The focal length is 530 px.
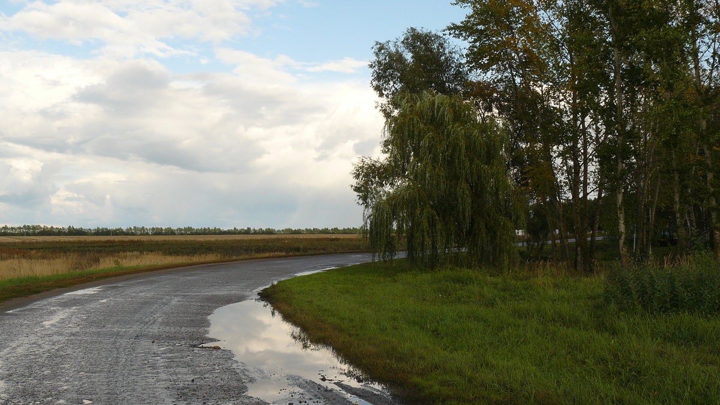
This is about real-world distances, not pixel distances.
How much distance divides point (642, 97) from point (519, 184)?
7621 mm

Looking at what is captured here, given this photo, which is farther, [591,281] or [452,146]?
[452,146]

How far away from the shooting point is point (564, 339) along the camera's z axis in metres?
8.91

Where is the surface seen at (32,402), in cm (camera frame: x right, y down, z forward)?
(-379, 232, 609)

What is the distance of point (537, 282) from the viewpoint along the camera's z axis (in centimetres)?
1488

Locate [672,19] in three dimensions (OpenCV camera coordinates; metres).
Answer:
(12.96, -7.58, 21.81)

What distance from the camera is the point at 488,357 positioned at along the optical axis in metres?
7.91

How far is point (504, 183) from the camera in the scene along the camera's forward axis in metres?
21.3

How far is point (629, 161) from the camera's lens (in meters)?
23.1

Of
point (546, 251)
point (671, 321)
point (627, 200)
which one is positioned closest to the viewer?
point (671, 321)

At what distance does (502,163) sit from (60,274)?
20163 mm

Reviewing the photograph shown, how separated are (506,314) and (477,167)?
11133 mm

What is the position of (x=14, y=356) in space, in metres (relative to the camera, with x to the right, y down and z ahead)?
(-5.55, 2.46, 8.45)

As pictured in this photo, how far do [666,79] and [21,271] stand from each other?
93.4 ft

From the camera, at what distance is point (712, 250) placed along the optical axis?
22.3 m

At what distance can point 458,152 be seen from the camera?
21.6m

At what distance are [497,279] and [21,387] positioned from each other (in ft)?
42.6

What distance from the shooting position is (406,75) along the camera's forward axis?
3253 cm

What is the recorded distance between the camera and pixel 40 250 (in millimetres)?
56562

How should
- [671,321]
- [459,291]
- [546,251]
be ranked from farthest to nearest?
1. [546,251]
2. [459,291]
3. [671,321]

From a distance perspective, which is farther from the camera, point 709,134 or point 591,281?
point 709,134

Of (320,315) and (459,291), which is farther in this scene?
(459,291)

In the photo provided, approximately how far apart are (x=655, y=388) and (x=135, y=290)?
16.6 meters
